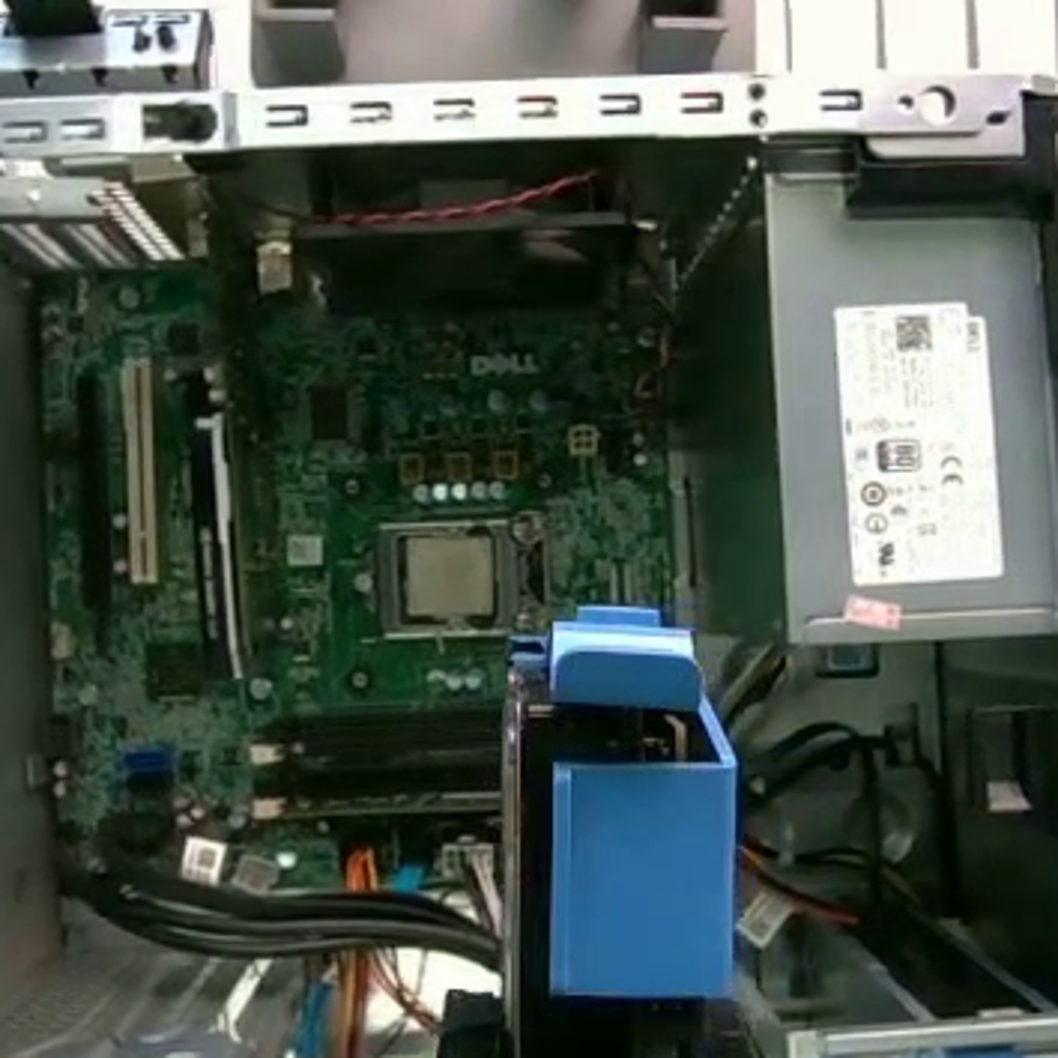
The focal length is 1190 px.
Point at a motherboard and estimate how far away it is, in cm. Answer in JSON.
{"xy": [312, 506], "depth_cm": 46.0}
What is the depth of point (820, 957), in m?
0.433
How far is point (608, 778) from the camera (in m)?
0.126
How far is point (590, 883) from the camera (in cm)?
12.6
